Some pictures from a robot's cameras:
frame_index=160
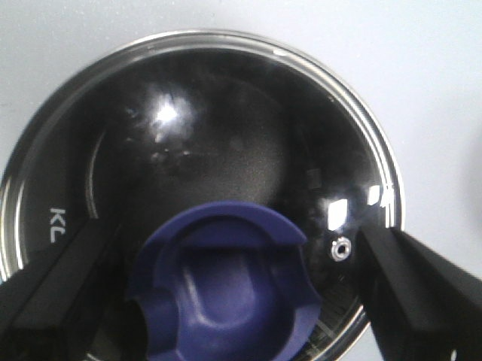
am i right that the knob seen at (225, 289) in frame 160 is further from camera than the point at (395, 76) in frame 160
No
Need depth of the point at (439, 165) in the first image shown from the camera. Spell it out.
Ten inches
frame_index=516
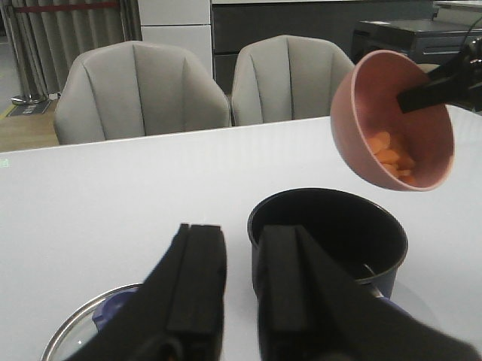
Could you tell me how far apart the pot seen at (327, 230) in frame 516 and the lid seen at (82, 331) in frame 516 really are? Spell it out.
Twelve inches
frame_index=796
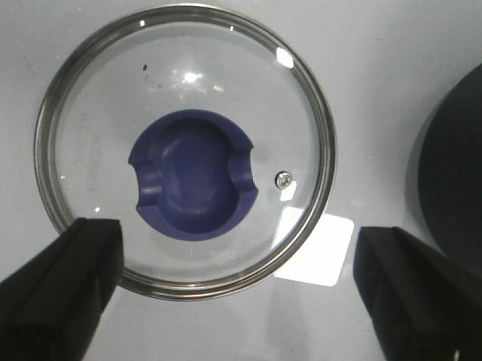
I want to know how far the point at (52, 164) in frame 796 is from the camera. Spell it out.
Eight inches
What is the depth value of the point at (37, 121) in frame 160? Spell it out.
Six inches
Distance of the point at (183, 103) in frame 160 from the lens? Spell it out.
Eight inches
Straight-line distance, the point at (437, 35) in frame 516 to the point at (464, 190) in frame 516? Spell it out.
Fifty-nine inches
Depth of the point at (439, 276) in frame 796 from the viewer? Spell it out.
Three inches
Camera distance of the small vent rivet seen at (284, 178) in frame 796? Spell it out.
Nine inches
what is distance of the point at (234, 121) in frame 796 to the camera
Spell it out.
Nine inches
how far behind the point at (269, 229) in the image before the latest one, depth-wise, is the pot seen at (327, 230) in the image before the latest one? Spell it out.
Fifteen inches
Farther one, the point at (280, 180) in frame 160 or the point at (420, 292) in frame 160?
The point at (280, 180) in frame 160
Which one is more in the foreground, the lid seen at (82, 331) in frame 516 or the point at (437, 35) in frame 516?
The lid seen at (82, 331) in frame 516
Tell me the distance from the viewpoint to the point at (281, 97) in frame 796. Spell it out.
Nine inches
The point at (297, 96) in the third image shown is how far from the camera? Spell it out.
Nine inches
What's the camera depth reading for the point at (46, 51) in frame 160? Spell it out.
Eight inches
